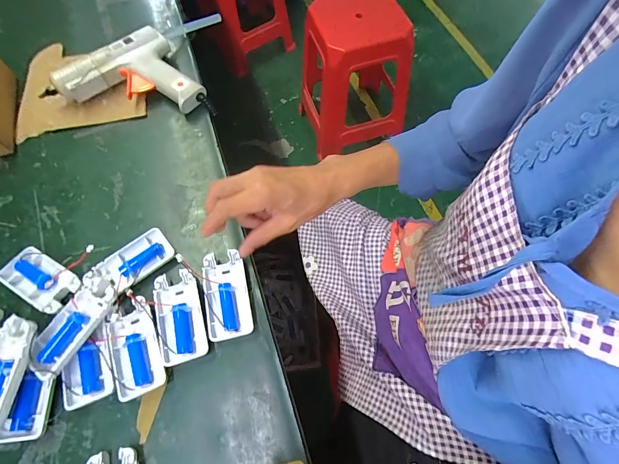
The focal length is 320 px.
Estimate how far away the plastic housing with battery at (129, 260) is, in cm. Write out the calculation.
Opposite edges: (84, 284), (162, 232)
Physical size ≈ 10.6 cm
Apparent size = √((162 − 84)² + (284 − 232)²) = 94 px
Distance from the camera = focal length × physical size / apparent size = 320 × 10.6 / 94 = 36.1 cm
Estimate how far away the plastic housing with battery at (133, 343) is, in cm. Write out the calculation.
Opposite edges: (135, 297), (157, 388)
Physical size ≈ 9.4 cm
Apparent size = √((157 − 135)² + (388 − 297)²) = 94 px
Distance from the camera = focal length × physical size / apparent size = 320 × 9.4 / 94 = 32.0 cm
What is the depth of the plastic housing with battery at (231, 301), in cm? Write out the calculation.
Opposite edges: (212, 252), (224, 340)
Physical size ≈ 9.6 cm
Apparent size = √((224 − 212)² + (340 − 252)²) = 89 px
Distance from the camera = focal length × physical size / apparent size = 320 × 9.6 / 89 = 34.5 cm
